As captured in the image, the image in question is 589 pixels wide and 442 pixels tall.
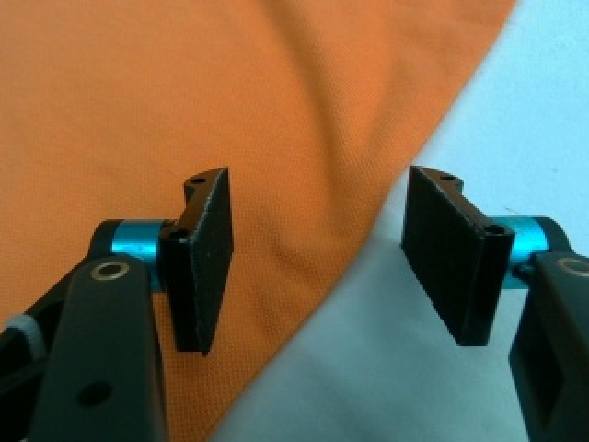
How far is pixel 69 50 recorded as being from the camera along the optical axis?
152 millimetres

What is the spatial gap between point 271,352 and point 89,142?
0.088 metres

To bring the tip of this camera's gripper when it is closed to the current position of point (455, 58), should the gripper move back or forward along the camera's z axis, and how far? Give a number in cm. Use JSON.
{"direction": "forward", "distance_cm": 3.0}

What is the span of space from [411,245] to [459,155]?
3.8cm

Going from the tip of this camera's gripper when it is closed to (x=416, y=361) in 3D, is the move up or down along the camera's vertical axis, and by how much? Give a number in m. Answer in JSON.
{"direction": "down", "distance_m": 0.028}

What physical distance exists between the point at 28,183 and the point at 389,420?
0.119 m

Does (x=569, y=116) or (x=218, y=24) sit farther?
(x=218, y=24)

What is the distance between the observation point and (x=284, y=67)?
0.461ft

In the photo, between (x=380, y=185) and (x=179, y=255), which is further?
(x=380, y=185)

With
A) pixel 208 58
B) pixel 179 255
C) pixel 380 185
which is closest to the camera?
pixel 179 255

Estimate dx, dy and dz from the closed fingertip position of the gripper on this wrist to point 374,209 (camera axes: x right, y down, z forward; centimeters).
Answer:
(1.6, -1.0, 0.3)

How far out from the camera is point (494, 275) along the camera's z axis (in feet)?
0.237

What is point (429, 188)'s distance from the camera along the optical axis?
3.50 inches

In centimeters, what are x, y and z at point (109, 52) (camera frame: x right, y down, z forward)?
(-7.0, -6.4, 15.0)

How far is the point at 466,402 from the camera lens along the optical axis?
92 millimetres

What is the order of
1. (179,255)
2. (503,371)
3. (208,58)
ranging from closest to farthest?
(179,255) → (503,371) → (208,58)

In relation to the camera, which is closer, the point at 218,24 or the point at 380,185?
the point at 380,185

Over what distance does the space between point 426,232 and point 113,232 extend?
0.067 m

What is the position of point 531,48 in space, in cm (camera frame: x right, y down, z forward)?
(8.4, -6.1, 14.3)

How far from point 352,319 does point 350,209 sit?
2.9 cm

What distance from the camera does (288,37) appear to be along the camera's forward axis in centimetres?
14.7

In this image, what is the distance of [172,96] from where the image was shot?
137 millimetres

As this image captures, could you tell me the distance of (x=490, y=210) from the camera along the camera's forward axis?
113mm

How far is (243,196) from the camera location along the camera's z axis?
110 millimetres

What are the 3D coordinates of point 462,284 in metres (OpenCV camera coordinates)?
(0.032, 0.012, 0.075)

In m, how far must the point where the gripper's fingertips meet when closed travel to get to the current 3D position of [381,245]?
0.018

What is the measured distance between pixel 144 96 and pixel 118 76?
0.053ft
